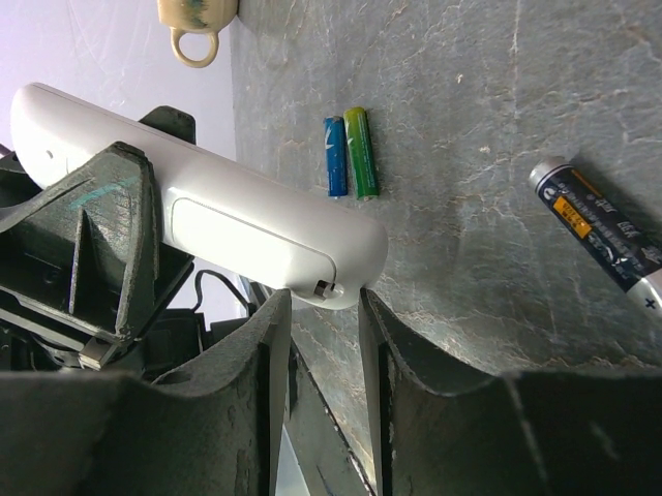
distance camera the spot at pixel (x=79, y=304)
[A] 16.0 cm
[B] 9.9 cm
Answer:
A
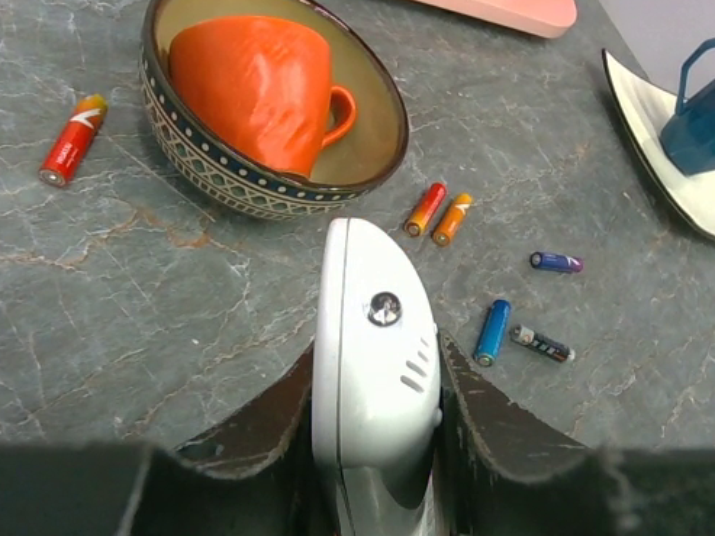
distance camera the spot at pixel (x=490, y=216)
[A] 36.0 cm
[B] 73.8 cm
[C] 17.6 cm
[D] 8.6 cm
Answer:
A
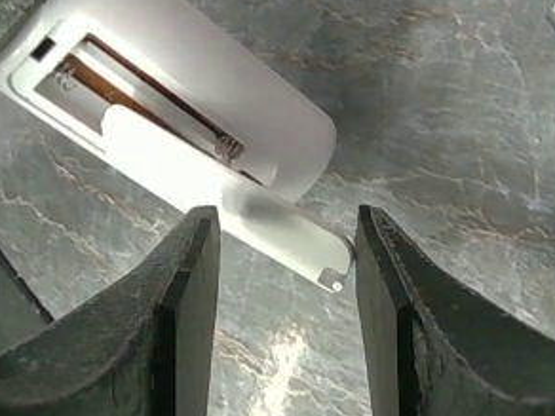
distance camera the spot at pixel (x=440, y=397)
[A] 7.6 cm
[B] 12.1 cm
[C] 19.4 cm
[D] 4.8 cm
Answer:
A
